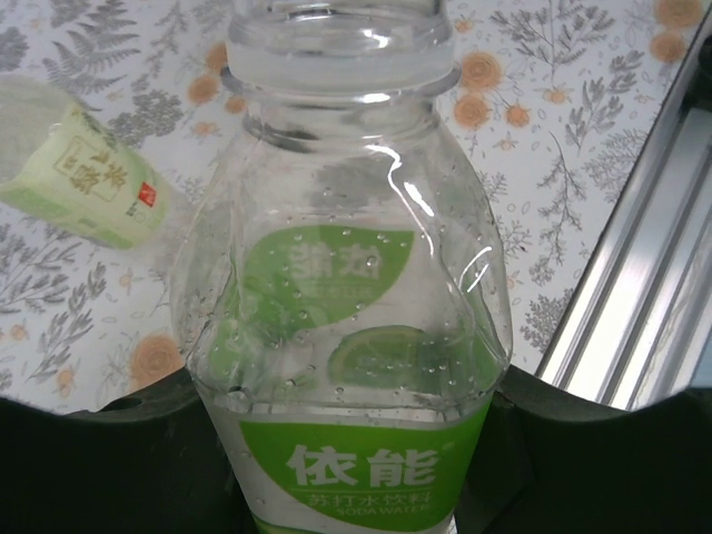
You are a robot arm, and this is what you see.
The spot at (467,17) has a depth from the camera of 0.40 metres.
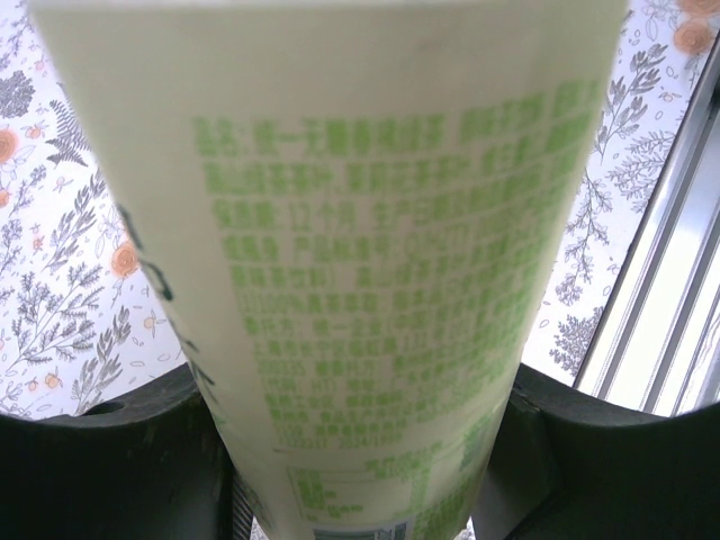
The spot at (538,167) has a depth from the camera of 0.05 metres.
